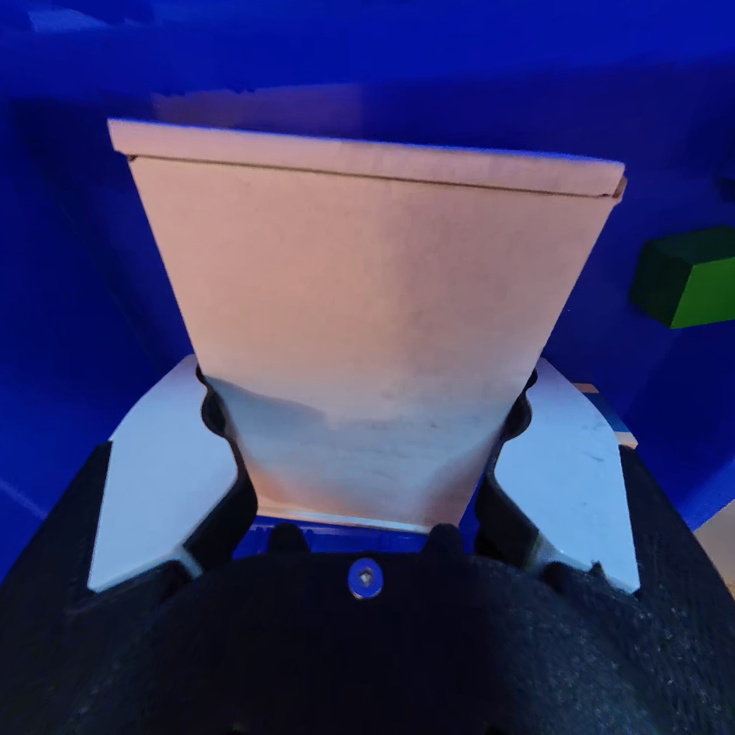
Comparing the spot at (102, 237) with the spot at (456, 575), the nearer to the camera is the spot at (456, 575).
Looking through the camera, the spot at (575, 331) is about 5.6 inches away.
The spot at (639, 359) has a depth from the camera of 5.8 inches.
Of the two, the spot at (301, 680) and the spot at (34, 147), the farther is the spot at (34, 147).
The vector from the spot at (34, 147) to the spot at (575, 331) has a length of 9.0 inches.
